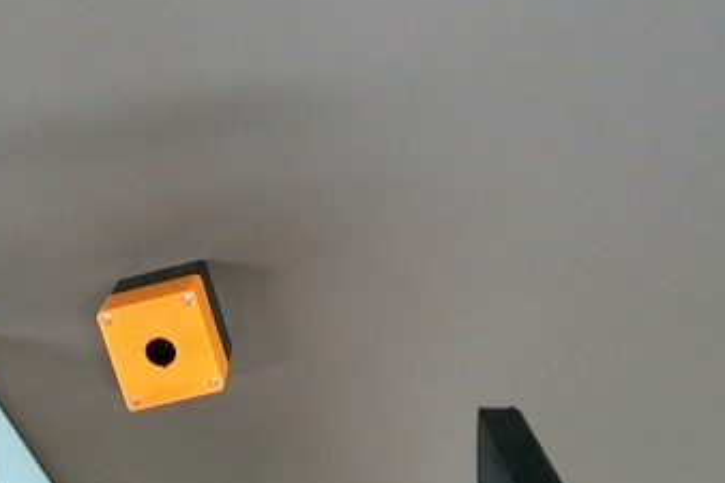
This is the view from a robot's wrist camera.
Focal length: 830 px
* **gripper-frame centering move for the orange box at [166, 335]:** left: 7.0 cm; down: 13.4 cm
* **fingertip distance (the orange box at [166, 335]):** 42.6 cm
